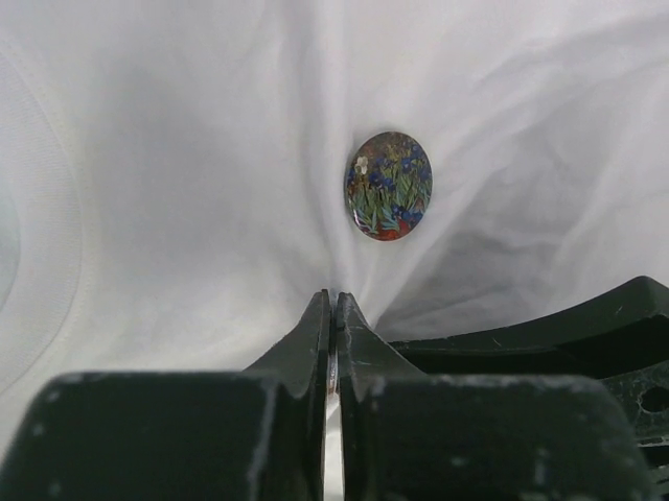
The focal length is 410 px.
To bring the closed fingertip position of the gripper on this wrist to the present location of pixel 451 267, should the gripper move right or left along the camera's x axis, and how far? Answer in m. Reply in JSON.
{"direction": "right", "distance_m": 0.048}

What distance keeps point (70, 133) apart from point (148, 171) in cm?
2.3

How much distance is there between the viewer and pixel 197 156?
129 mm

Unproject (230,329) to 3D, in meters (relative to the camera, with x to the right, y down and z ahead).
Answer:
(-0.040, 0.028, 0.152)

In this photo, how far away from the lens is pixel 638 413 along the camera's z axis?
0.093 meters

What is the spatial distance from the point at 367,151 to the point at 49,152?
9.4cm

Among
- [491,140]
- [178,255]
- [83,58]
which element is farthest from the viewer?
[491,140]

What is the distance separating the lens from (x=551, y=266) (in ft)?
0.611

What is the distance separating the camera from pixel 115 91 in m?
0.118

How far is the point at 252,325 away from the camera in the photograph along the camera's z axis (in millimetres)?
153

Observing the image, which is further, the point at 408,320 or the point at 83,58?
the point at 408,320

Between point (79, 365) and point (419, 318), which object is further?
point (419, 318)

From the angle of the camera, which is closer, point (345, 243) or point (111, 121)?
point (111, 121)

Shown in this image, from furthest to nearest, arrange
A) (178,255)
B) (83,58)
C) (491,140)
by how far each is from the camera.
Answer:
(491,140)
(178,255)
(83,58)

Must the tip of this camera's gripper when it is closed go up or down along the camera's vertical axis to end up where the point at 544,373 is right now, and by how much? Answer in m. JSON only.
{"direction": "down", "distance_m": 0.020}

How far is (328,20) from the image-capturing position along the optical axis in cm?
13.0

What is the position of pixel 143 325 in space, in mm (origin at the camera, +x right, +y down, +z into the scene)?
(-67, 25, 140)

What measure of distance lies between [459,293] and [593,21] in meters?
0.122

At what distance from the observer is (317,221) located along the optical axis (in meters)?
0.143

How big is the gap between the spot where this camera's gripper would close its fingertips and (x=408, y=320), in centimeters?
3.7

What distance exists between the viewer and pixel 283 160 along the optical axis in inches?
5.34

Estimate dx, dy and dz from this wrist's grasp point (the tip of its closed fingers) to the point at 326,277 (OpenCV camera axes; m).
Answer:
(-0.002, -0.009, 0.001)

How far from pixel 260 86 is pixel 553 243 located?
0.465 feet

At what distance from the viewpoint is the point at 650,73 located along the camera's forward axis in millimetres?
176

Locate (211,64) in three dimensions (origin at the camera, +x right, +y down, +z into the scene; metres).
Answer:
(-0.039, -0.058, 0.124)

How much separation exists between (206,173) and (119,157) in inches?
1.00

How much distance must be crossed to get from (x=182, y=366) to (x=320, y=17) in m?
0.130
